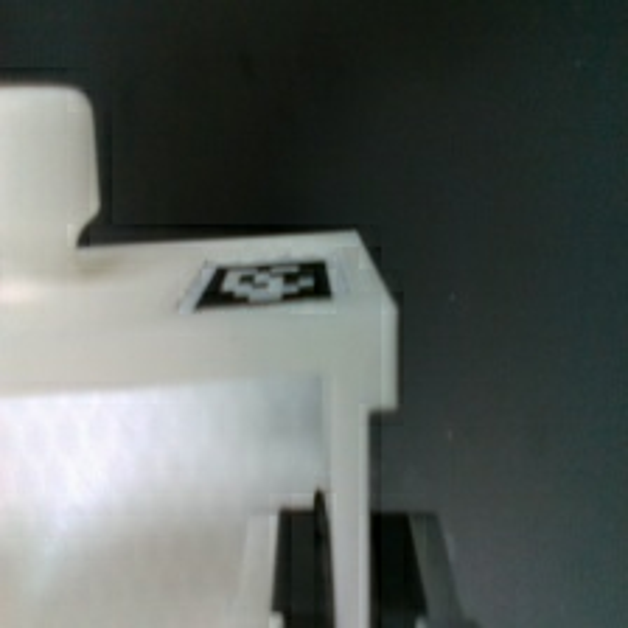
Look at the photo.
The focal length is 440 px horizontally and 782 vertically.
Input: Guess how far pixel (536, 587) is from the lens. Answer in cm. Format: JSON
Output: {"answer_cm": 16.6}
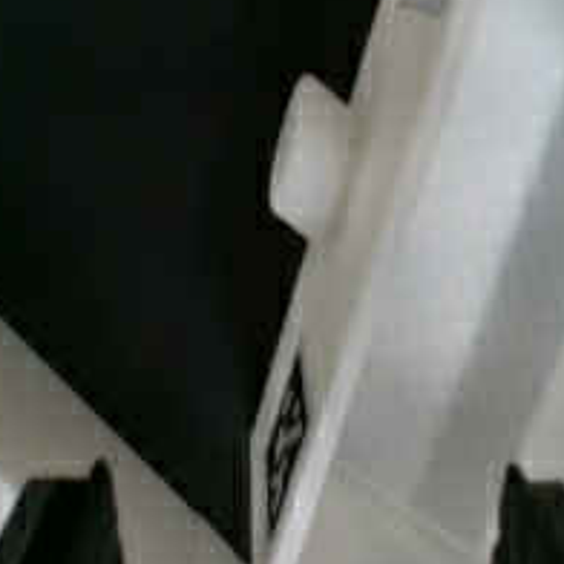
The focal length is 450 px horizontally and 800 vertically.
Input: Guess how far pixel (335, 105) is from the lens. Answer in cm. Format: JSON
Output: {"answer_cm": 9.6}
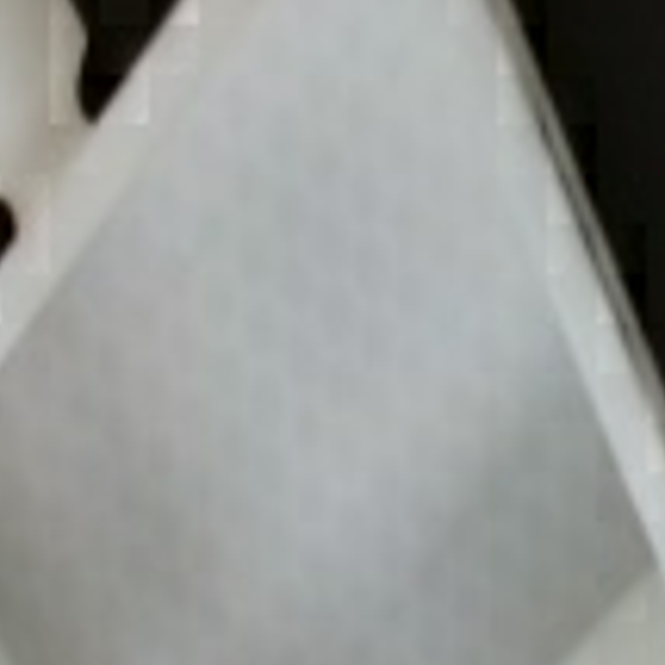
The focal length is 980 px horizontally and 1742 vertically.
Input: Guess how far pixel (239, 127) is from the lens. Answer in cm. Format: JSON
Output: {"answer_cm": 14.3}
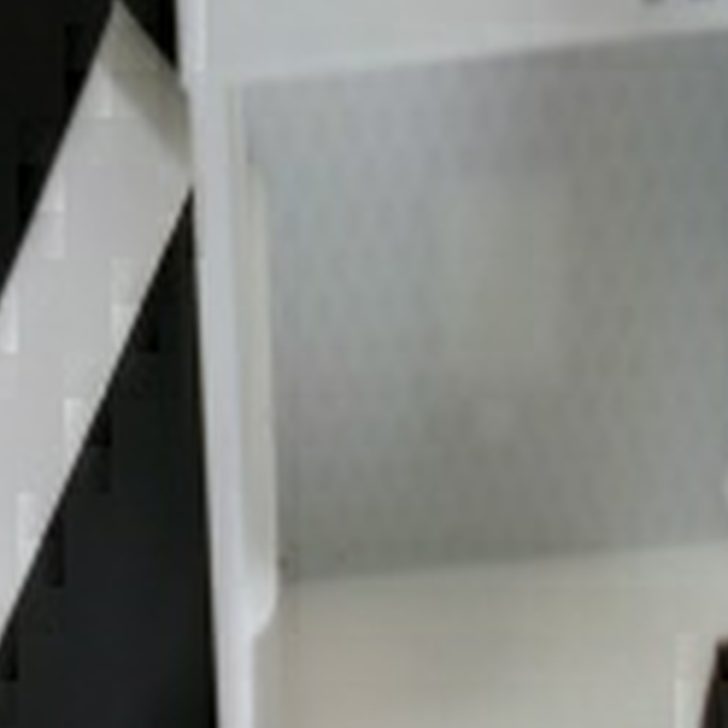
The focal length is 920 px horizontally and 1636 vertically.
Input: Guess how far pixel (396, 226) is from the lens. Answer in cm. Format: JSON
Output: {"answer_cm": 19.9}
